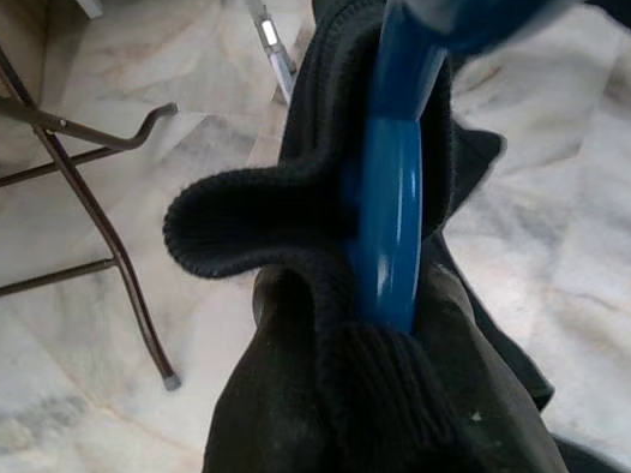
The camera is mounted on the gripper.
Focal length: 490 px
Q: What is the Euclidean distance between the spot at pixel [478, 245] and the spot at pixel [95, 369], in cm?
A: 69.6cm
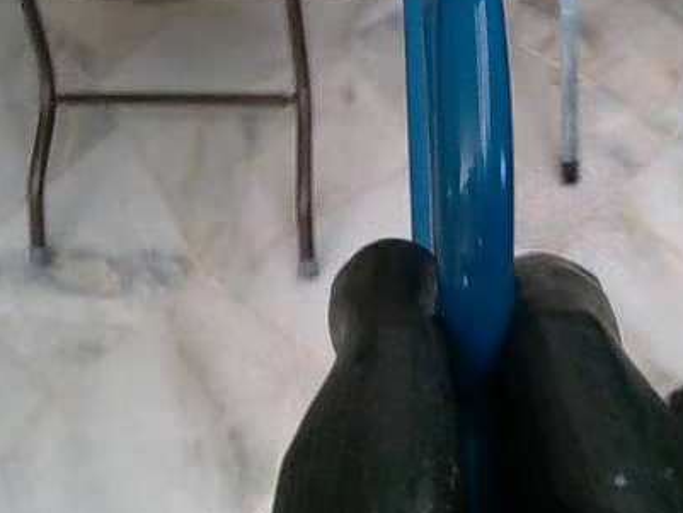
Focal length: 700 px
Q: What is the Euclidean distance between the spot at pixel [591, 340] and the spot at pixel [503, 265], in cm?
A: 1.3cm
